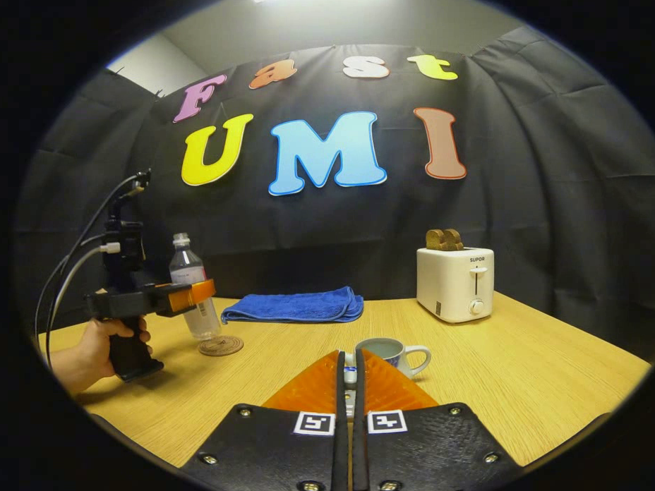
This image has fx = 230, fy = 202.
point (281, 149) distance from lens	0.651 m.
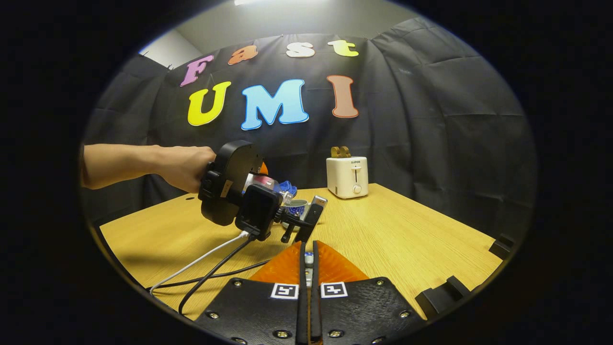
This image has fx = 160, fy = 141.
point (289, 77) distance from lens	0.678 m.
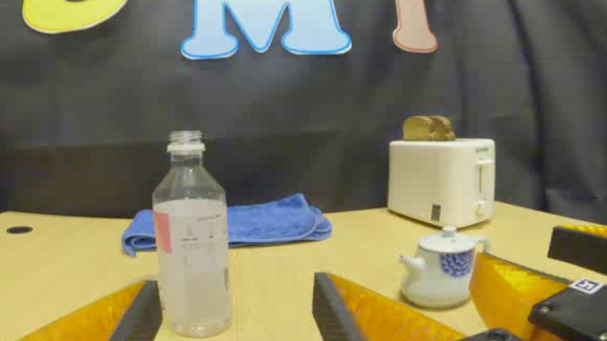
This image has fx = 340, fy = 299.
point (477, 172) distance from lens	0.541 m.
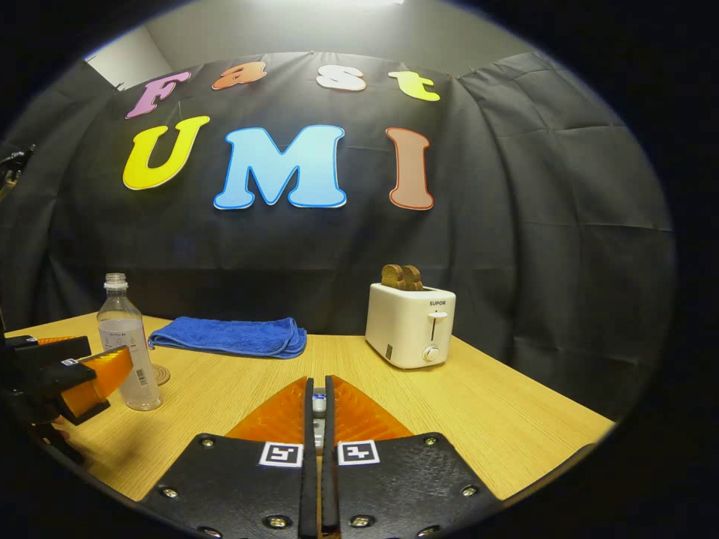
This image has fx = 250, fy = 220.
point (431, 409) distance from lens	0.277 m.
